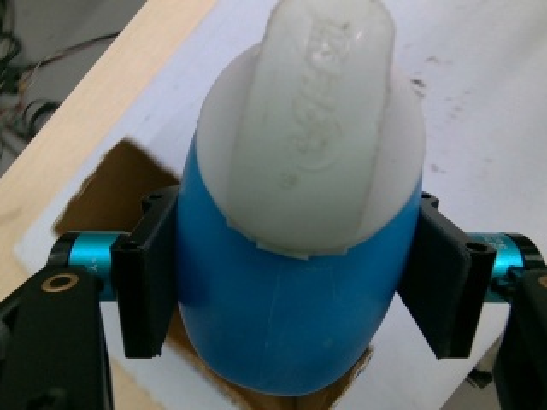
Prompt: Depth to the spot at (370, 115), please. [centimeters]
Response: 6.5

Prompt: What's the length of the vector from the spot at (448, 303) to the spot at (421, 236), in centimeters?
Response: 1.7

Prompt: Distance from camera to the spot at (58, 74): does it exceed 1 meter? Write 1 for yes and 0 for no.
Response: 1

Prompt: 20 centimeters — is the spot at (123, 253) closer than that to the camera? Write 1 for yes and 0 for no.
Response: 1

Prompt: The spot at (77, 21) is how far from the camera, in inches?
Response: 61.7

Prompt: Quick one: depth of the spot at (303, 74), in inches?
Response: 2.5

